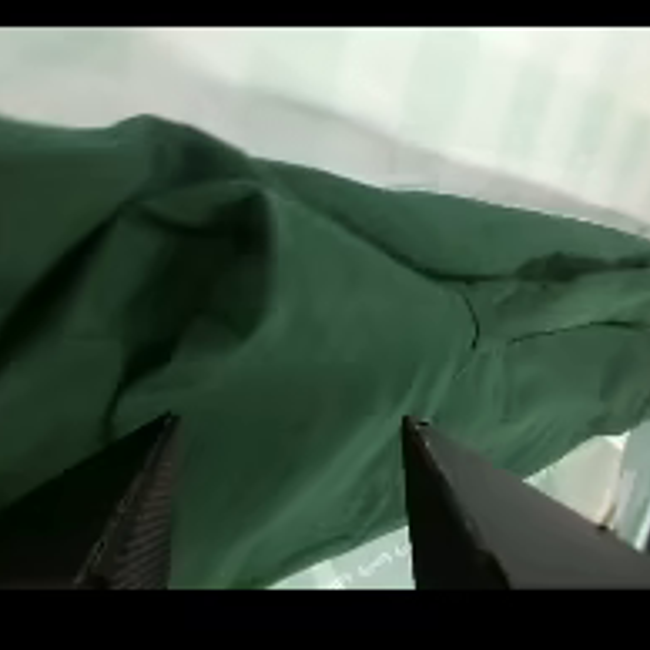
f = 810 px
> How far does point column 631, row 88 lie from the point of view of this shot? Tell me briefly.
The camera is 0.430 m from point column 631, row 88.
> How far away does point column 648, row 139 sit from the point where this was shot? Tell me briefly.
It's roughly 0.475 m from the lens.
> How far into the scene is point column 212, row 88, counting from the camera? Tell me briefly.
It's roughly 0.215 m from the lens.
